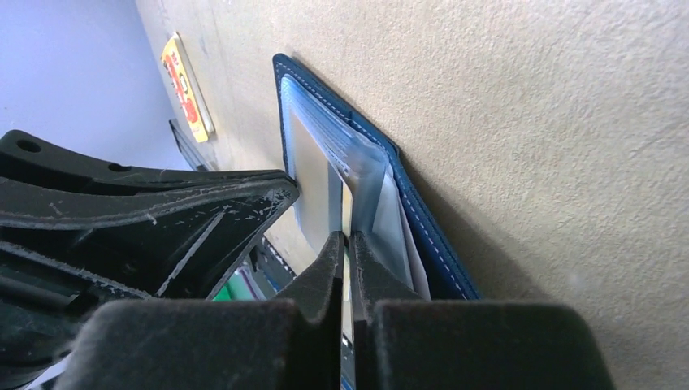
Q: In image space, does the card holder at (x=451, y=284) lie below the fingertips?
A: Yes.
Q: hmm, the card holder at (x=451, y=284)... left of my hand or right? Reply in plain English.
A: My answer: right.
